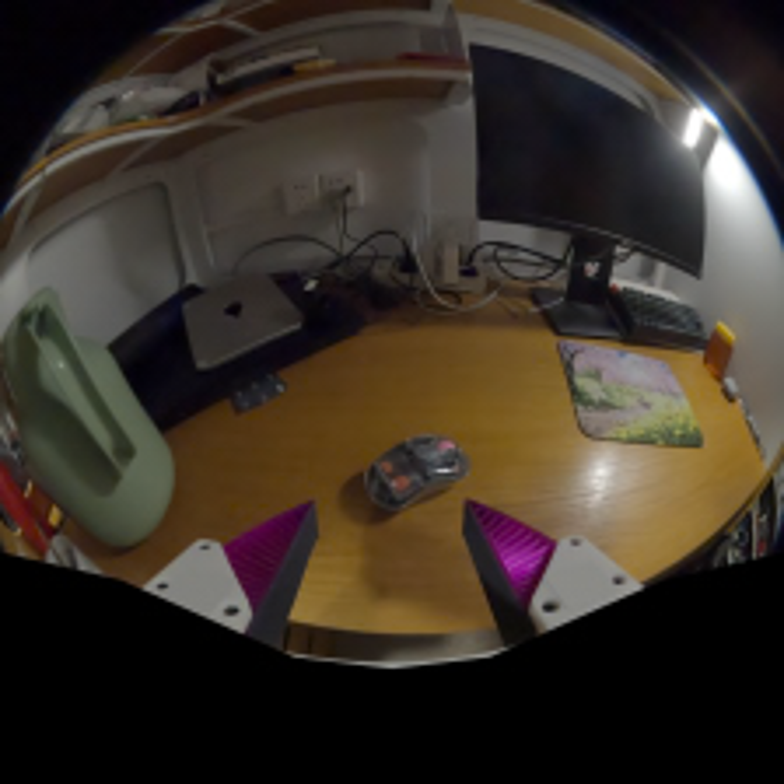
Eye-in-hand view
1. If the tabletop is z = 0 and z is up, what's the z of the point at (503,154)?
~290 millimeters
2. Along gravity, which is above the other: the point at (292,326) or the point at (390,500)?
the point at (292,326)
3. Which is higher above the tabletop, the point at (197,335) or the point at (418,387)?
the point at (197,335)
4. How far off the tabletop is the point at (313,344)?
~18 millimeters
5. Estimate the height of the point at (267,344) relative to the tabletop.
~36 millimeters
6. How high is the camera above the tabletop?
~259 millimeters
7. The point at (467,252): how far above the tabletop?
~77 millimeters
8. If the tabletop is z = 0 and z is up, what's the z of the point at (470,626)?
~0 millimeters
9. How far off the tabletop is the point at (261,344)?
~39 millimeters
